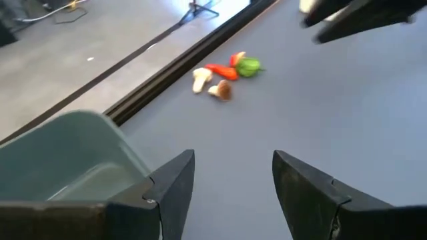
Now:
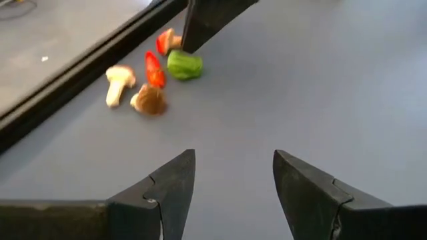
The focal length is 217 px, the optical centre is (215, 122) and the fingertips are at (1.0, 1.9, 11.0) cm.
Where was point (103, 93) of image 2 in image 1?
[190, 84]
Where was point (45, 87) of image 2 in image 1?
[154, 79]
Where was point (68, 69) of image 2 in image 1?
[168, 68]
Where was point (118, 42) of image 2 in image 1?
[199, 51]
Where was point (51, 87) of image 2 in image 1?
[158, 80]
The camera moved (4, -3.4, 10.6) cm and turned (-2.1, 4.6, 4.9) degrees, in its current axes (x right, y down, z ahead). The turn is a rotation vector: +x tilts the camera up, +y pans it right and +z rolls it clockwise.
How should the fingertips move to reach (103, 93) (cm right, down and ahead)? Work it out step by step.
Match in image 1: (190, 84)
Lens distortion: small
Corrected for the turn = (190, 84) rotated by (2.1, -4.6, -4.9) degrees = (168, 78)
Disparity in x = 168 - 103 = 65 px
Pixels from centre = 168 - 215 = -47 px
Depth = (focal length · move right - pixels from centre · move ahead) / disparity = (217 · 4 - (-47) · 10.6) / 65 = (868 - (-498.2)) / 65 = 1366.2 / 65 = 21.0 cm
Right of the camera = (x - centre x) · depth / focal length = (103 - 215) · 21.0 / 217 = -10.8 cm
Down from the camera = (y - centre y) · depth / focal length = (93 - 122) · 21.0 / 217 = -2.8 cm
From the fingertips = (right, down, depth) - fingertips = (-10.8, -2.8, 21.0) - (1.0, 1.9, 11.0) = (-11.8, -4.7, 10.0) cm
Between the fingers? no
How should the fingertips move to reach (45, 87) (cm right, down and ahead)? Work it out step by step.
Match in image 1: (154, 79)
Lens distortion: small
Corrected for the turn = (154, 79) rotated by (2.1, -4.6, -4.9) degrees = (130, 76)
Disparity in x = 130 - 45 = 85 px
Pixels from centre = 130 - 215 = -85 px
Depth = (focal length · move right - pixels from centre · move ahead) / disparity = (217 · 4 - (-85) · 10.6) / 85 = (868 - (-901)) / 85 = 1769 / 85 = 20.8 cm
Right of the camera ≈ -16.6 cm
Down from the camera ≈ -3.4 cm
From the fingertips = (right, down, depth) - fingertips = (-16.6, -3.4, 20.8) - (1.0, 1.9, 11.0) = (-17.6, -5.3, 9.8) cm
Between the fingers? no
